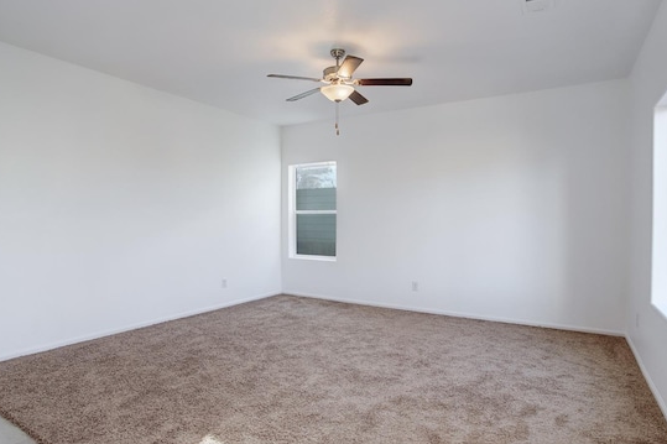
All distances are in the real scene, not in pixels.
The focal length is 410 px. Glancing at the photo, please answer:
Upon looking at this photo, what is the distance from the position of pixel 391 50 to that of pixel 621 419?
2998mm

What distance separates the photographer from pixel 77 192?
12.4ft

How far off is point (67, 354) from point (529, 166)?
16.1 ft

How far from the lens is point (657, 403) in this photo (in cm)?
261

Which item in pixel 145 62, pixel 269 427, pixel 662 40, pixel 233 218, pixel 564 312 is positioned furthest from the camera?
pixel 233 218

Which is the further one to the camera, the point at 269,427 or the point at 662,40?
the point at 662,40

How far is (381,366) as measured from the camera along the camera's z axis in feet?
10.6

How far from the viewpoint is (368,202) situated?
558cm

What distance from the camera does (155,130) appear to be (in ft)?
14.6

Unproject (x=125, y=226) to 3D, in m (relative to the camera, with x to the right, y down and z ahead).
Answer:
(-2.18, 0.05, 4.18)

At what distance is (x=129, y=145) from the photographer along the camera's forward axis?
4.21 meters

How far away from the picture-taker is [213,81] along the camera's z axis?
4.17 metres

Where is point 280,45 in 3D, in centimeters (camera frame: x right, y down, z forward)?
(-43, -143, 328)

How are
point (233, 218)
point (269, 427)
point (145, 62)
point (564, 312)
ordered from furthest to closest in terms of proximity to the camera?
1. point (233, 218)
2. point (564, 312)
3. point (145, 62)
4. point (269, 427)

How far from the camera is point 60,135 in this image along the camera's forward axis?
11.9ft

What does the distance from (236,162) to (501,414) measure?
430cm

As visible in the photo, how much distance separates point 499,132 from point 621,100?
3.74 ft

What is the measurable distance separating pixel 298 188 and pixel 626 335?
4.42 m

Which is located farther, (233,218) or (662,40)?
(233,218)

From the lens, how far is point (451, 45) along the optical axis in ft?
11.0

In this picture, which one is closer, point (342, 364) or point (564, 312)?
point (342, 364)

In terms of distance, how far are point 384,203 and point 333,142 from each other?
3.84 ft

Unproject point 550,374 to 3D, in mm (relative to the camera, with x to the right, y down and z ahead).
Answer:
(1631, 1149, 3135)
